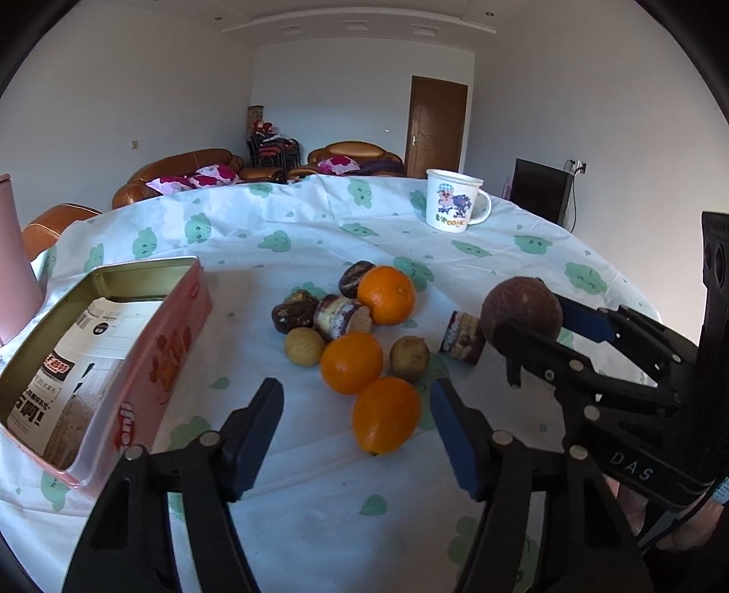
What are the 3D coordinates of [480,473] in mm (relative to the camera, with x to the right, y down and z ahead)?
(34, 44, 61)

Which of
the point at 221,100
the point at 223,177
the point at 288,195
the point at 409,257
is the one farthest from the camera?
the point at 221,100

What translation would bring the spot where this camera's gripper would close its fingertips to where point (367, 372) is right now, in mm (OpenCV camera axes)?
(6, -1, 24)

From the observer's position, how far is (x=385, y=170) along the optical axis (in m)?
3.317

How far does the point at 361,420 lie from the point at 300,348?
0.214 ft

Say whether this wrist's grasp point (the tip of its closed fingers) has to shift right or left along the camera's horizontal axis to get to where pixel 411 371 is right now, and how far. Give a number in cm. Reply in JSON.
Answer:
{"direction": "right", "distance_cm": 3.4}

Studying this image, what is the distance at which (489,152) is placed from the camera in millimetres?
2809

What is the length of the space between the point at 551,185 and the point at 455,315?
5.679ft

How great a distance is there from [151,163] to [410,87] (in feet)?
12.101

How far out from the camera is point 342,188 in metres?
0.456

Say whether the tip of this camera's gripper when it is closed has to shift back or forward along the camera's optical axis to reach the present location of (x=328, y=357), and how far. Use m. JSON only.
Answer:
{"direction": "forward", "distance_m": 0.026}

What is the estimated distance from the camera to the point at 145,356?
0.124 metres

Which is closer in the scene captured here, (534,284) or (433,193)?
(534,284)

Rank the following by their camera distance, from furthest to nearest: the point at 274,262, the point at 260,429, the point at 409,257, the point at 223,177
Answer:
the point at 223,177 > the point at 409,257 > the point at 274,262 > the point at 260,429

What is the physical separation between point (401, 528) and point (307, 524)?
0.043 m

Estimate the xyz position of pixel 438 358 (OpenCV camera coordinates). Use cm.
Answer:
(5.9, 3.4, 19.5)

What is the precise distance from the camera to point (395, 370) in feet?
0.561

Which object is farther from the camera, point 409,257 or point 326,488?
point 409,257

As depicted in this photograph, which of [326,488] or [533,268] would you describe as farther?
[533,268]

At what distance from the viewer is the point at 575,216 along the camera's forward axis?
3.911ft

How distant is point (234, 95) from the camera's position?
2.955m

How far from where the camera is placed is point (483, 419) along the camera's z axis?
0.081 meters

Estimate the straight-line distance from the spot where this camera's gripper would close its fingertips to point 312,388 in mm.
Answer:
46

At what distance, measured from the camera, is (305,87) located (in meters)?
3.295

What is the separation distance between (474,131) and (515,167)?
7.143ft

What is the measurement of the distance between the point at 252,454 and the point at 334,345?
91 mm

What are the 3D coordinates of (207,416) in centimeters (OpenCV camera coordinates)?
(-8.8, 6.1, 14.0)
